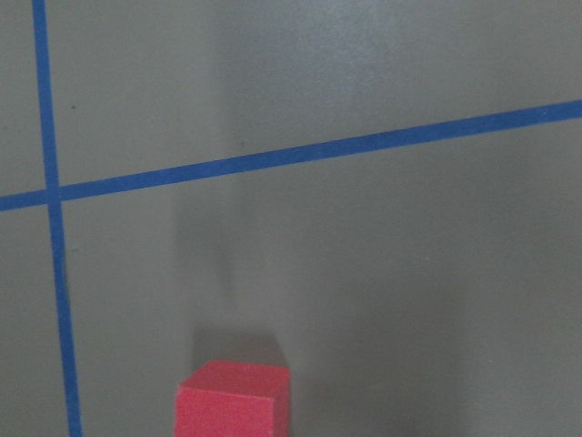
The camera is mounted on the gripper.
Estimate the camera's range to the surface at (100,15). roughly 0.284 meters
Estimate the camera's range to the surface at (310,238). roughly 0.253 meters
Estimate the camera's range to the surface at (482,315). roughly 0.236 meters
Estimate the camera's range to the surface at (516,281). roughly 0.234 meters
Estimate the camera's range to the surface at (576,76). roughly 0.234 meters
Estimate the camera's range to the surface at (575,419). roughly 0.225 meters
